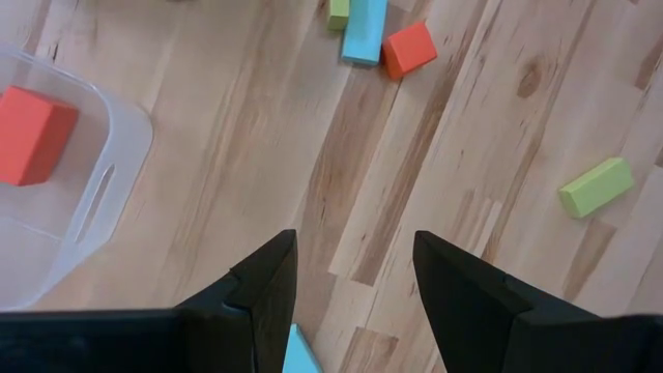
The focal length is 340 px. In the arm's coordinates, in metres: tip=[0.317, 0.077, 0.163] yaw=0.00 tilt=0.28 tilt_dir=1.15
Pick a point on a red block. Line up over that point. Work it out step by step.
Red block: pixel (33, 132)
Where the gripper would land: (322, 191)
Offset right in the picture ≈ -0.196 m
Offset up in the picture ≈ 0.047 m
Picture right, in the arm's axes = (cos(yaw), sin(yaw)) = (cos(0.00), sin(0.00)) = (1.000, 0.000)
Picture up, in the arm's axes = (-sin(yaw), cos(yaw)) = (0.000, 1.000)
Move = offset right × picture right + offset up × picture up = -0.196 × (1.000, 0.000) + 0.047 × (0.000, 1.000) = (-0.196, 0.047) m
Goal = tip + move = (0.317, 0.077) + (-0.196, 0.047) = (0.121, 0.124) m
Distance to move = √((-0.196)² + 0.047²) = 0.202 m
Lined up to begin with (within 0.02 m)? 0.202 ≥ 0.02, so no
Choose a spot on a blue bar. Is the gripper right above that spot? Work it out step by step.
Blue bar: pixel (365, 29)
Where the gripper would land: (322, 191)
Offset right in the picture ≈ 0.033 m
Offset up in the picture ≈ 0.129 m
Picture right, in the arm's axes = (cos(yaw), sin(yaw)) = (cos(0.00), sin(0.00)) = (1.000, 0.000)
Picture up, in the arm's axes = (-sin(yaw), cos(yaw)) = (0.000, 1.000)
Move = offset right × picture right + offset up × picture up = 0.033 × (1.000, 0.000) + 0.129 × (0.000, 1.000) = (0.033, 0.129) m
Goal = tip + move = (0.317, 0.077) + (0.033, 0.129) = (0.350, 0.206) m
Distance to move = √(0.033² + 0.129²) = 0.133 m
Lined up (within 0.02 m)? 0.133 ≥ 0.02, so no
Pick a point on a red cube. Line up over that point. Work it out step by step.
Red cube: pixel (408, 49)
Where the gripper would land: (322, 191)
Offset right in the picture ≈ 0.063 m
Offset up in the picture ≈ 0.111 m
Picture right, in the arm's axes = (cos(yaw), sin(yaw)) = (cos(0.00), sin(0.00)) = (1.000, 0.000)
Picture up, in the arm's axes = (-sin(yaw), cos(yaw)) = (0.000, 1.000)
Move = offset right × picture right + offset up × picture up = 0.063 × (1.000, 0.000) + 0.111 × (0.000, 1.000) = (0.063, 0.111) m
Goal = tip + move = (0.317, 0.077) + (0.063, 0.111) = (0.380, 0.188) m
Distance to move = √(0.063² + 0.111²) = 0.128 m
Lined up to begin with (within 0.02 m)? 0.128 ≥ 0.02, so no
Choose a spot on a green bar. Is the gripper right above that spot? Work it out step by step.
Green bar: pixel (597, 187)
Where the gripper would land: (322, 191)
Offset right in the picture ≈ 0.251 m
Offset up in the picture ≈ 0.003 m
Picture right, in the arm's axes = (cos(yaw), sin(yaw)) = (cos(0.00), sin(0.00)) = (1.000, 0.000)
Picture up, in the arm's axes = (-sin(yaw), cos(yaw)) = (0.000, 1.000)
Move = offset right × picture right + offset up × picture up = 0.251 × (1.000, 0.000) + 0.003 × (0.000, 1.000) = (0.251, 0.003) m
Goal = tip + move = (0.317, 0.077) + (0.251, 0.003) = (0.568, 0.080) m
Distance to move = √(0.251² + 0.003²) = 0.251 m
Lined up (within 0.02 m)? 0.251 ≥ 0.02, so no
